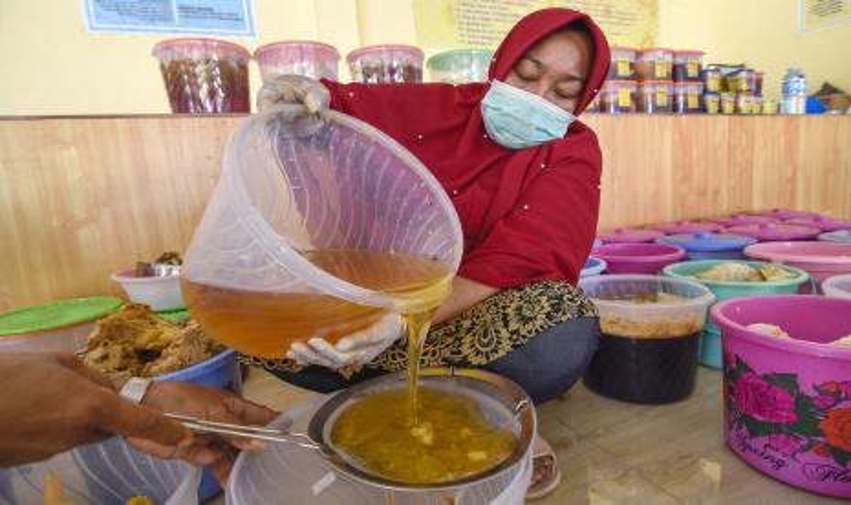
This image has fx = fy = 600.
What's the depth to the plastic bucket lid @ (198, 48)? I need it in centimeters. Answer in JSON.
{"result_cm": 137.2}
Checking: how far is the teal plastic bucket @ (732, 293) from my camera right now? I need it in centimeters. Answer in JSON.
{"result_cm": 127.8}
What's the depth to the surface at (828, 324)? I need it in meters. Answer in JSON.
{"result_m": 1.048}
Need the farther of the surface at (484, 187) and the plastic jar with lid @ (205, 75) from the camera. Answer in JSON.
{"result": "plastic jar with lid @ (205, 75)"}
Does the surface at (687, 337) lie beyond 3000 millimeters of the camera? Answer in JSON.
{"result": false}
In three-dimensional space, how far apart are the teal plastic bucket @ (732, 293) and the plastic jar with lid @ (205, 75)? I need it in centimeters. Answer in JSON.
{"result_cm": 130.0}
